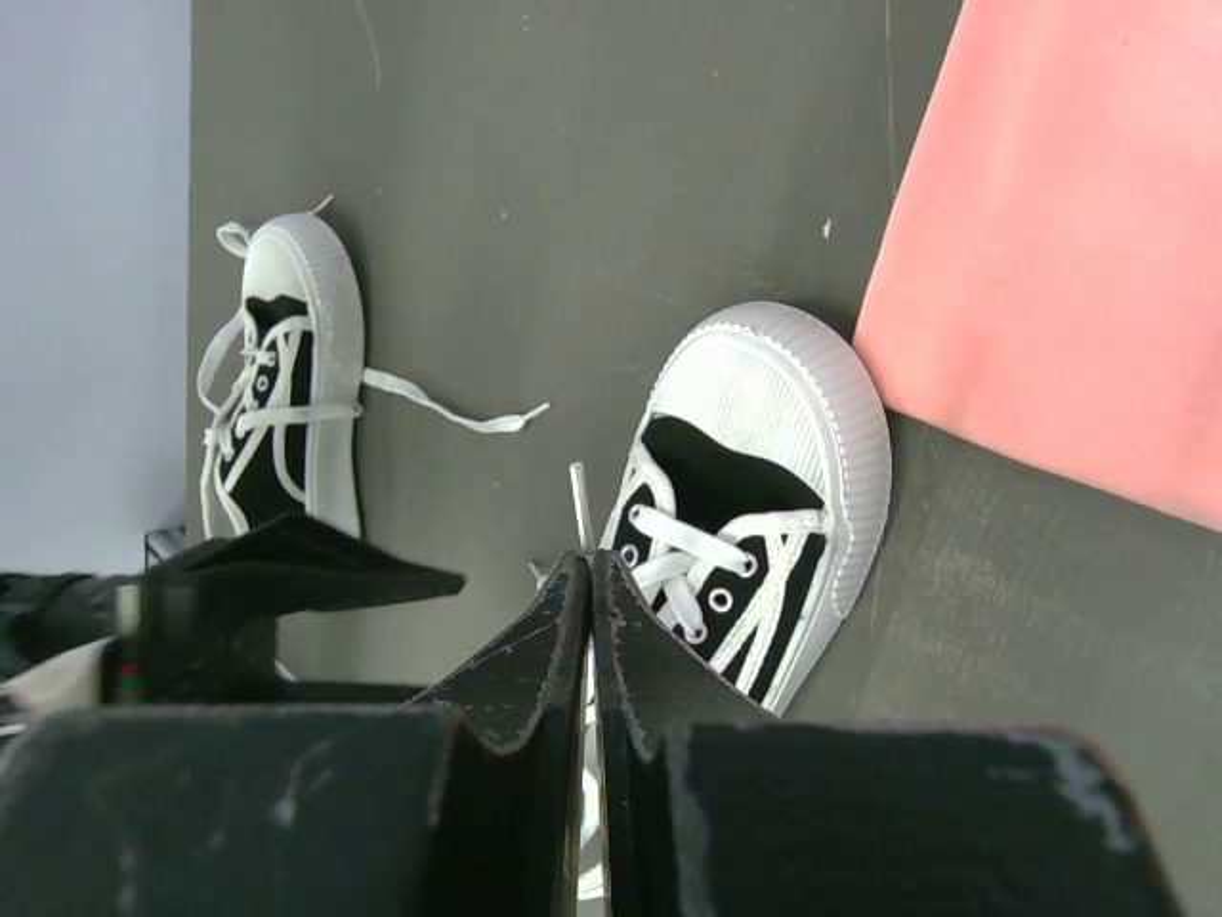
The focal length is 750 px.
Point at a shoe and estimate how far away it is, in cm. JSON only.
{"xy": [749, 514], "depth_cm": 26.1}
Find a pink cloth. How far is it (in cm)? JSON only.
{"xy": [1041, 319], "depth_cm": 22.1}
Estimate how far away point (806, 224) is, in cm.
27.6
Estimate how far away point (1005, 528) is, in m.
0.250
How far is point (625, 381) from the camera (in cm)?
33.9
